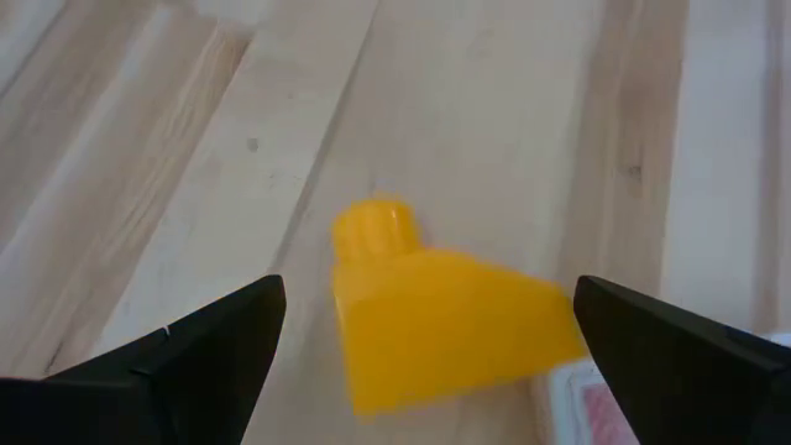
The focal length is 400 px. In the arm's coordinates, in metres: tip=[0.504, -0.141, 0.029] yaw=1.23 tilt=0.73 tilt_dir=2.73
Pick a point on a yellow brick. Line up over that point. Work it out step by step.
Yellow brick: pixel (431, 322)
Going straight down, the gripper lands at: (435, 296)
Offset right in the picture ≈ -0.002 m
Offset up in the picture ≈ -0.007 m
Picture right, in the arm's axes = (cos(yaw), sin(yaw)) = (cos(1.23), sin(1.23)) = (0.334, 0.942)
Picture up, in the arm's axes = (-sin(yaw), cos(yaw)) = (-0.942, 0.334)
Move = offset right × picture right + offset up × picture up = -0.002 × (0.334, 0.942) + (-0.007) × (-0.942, 0.334) = (0.006, -0.004) m
Goal = tip + move = (0.504, -0.141) + (0.006, -0.004) = (0.510, -0.145) m
Distance to move = √(0.006² + (-0.004)²) = 0.007 m
Already lined up (within 0.02 m)? 0.007 < 0.02, so yes
